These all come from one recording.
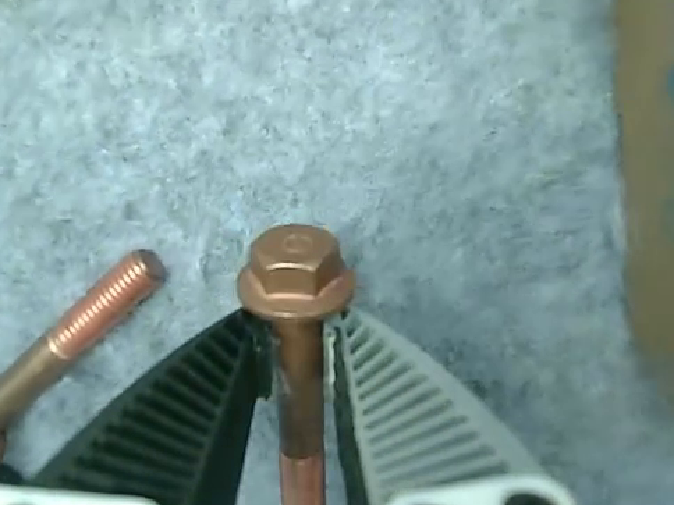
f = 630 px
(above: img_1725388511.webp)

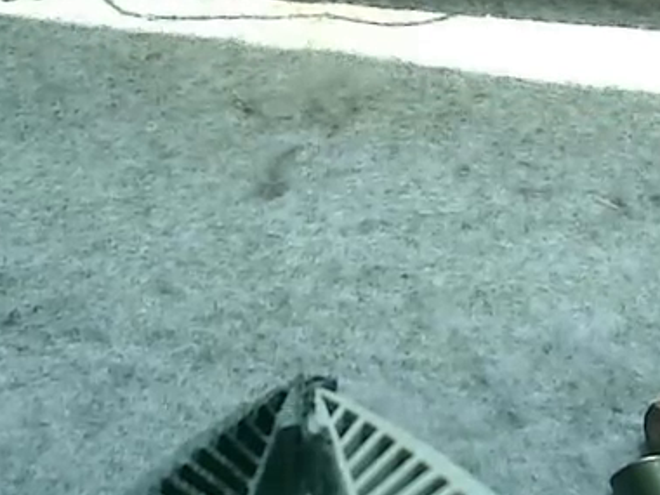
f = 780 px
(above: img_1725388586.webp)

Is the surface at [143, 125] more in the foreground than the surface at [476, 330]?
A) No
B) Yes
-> A
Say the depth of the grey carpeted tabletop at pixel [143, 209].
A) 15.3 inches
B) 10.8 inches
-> B
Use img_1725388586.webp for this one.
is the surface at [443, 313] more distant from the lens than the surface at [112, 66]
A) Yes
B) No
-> B
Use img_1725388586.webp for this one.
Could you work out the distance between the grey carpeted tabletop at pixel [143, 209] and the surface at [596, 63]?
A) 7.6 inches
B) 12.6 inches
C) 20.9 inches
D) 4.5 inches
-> A
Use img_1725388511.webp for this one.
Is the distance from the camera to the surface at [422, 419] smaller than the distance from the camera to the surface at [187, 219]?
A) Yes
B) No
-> A
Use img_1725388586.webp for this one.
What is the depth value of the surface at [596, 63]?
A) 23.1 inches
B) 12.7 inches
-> B
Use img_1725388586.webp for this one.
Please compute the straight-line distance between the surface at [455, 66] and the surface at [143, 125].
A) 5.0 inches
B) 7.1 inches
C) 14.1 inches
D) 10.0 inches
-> A
